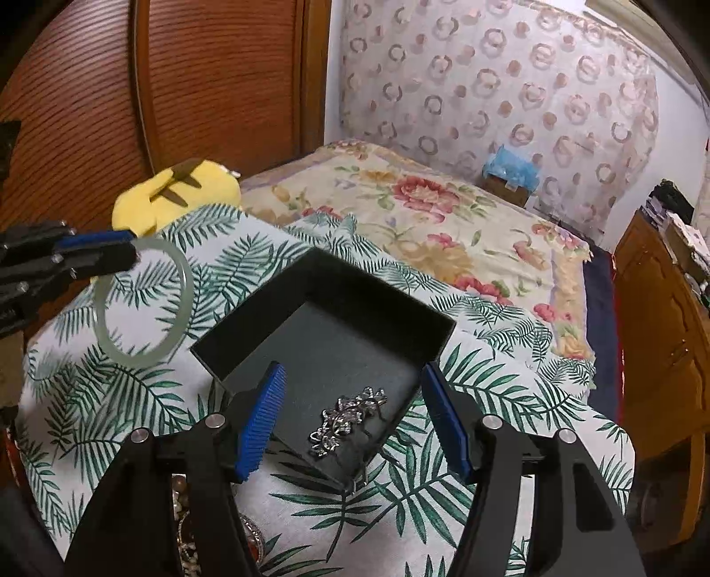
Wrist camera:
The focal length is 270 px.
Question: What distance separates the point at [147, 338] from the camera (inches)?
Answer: Around 8.4 in

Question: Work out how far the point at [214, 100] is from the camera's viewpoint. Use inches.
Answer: Around 26.1 in

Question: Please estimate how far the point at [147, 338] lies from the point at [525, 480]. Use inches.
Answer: Around 14.2 in

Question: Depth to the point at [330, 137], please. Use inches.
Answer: Around 79.0 in

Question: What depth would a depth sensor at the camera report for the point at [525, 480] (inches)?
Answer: Around 5.8 in

